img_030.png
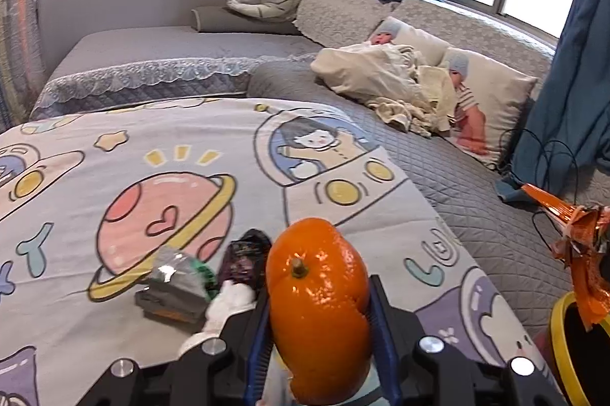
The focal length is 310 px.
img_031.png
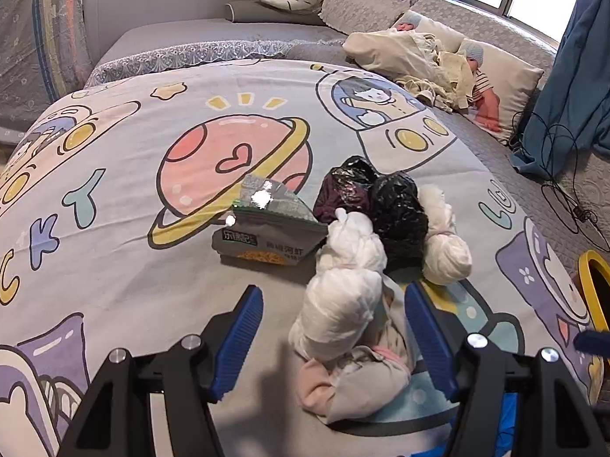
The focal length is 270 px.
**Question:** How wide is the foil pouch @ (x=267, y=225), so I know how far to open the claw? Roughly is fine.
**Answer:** Roughly 2 inches

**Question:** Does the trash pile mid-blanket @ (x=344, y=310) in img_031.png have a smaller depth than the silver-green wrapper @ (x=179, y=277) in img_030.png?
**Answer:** Yes

